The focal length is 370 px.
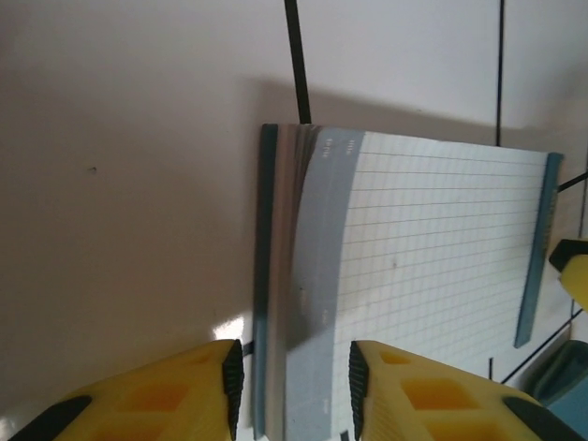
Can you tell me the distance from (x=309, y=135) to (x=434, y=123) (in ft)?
0.23

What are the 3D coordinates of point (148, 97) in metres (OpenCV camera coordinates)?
(-0.031, -0.026, 0.079)

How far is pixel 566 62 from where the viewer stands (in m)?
0.18

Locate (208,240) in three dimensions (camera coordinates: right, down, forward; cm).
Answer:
(-2.2, 0.5, 9.3)

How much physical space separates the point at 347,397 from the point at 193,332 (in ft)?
0.18

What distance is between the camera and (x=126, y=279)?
0.08m

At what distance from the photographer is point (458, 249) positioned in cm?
13.8

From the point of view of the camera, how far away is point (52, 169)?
7.2 cm

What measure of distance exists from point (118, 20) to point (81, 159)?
0.095ft

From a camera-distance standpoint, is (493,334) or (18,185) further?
(493,334)

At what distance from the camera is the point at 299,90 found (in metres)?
0.10

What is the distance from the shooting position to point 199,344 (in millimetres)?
97

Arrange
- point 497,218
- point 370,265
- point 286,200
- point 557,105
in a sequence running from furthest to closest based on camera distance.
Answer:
point 557,105 → point 497,218 → point 370,265 → point 286,200

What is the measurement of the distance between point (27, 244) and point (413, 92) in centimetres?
11.7

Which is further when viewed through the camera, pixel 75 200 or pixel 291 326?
pixel 291 326

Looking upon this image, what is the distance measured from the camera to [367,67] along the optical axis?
11.2cm

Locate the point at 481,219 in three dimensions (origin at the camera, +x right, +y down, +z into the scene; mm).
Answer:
(72, 0, 143)

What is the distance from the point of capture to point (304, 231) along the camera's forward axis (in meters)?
0.09

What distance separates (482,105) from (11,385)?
17.2cm

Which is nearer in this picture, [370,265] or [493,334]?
[370,265]

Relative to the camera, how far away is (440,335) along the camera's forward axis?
0.14 m

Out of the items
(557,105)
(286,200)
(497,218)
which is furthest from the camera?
(557,105)

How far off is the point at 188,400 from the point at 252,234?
46 millimetres
